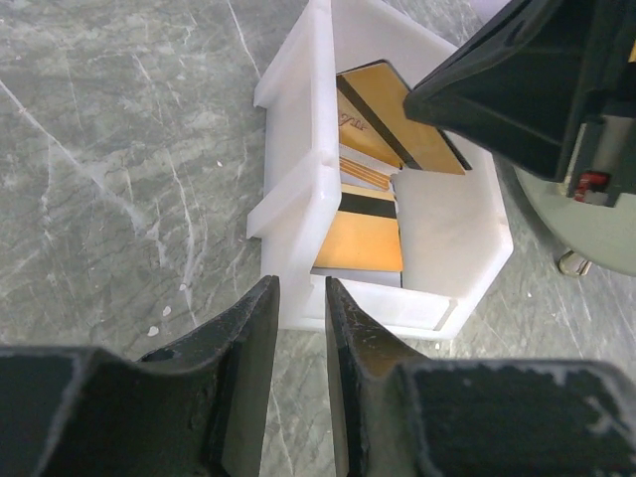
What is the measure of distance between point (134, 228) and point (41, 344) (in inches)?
2.40

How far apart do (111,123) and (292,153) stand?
3.66 inches

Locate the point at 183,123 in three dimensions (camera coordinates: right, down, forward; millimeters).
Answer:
(-75, -66, 216)

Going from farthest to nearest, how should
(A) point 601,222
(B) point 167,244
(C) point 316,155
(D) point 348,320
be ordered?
(A) point 601,222 → (B) point 167,244 → (C) point 316,155 → (D) point 348,320

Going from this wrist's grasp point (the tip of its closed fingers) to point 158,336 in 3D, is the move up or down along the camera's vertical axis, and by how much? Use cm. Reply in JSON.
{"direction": "down", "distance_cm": 2.4}

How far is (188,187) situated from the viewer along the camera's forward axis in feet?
0.673

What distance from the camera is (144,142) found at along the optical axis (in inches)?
7.89

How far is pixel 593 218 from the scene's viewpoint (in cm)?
32.7

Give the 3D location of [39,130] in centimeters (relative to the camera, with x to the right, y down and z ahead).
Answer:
(-12.7, -5.0, 17.6)

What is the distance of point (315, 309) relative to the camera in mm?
175

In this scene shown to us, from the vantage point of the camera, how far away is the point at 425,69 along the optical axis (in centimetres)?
24.6

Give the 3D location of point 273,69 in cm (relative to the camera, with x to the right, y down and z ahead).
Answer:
(-2.5, -9.9, 22.3)

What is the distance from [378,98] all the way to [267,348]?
5.73 inches

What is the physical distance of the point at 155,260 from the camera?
0.183 metres

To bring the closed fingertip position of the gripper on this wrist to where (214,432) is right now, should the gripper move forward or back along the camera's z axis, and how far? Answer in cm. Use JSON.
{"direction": "back", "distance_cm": 8.5}

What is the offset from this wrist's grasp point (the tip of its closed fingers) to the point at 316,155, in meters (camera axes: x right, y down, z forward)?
(-0.002, -0.053, 0.005)

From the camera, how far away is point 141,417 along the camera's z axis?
4.5 cm

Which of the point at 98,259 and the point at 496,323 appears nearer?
the point at 98,259

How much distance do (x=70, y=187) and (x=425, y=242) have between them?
0.640 feet

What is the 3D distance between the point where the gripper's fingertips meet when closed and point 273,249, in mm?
51

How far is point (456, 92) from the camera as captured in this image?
165 millimetres

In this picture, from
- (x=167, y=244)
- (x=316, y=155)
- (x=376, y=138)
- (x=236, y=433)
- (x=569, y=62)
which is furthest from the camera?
(x=376, y=138)

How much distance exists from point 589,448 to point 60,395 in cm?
4.3

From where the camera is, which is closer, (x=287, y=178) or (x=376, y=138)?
(x=287, y=178)

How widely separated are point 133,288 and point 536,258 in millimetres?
349

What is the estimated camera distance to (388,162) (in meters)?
0.263

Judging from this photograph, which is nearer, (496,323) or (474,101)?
(474,101)
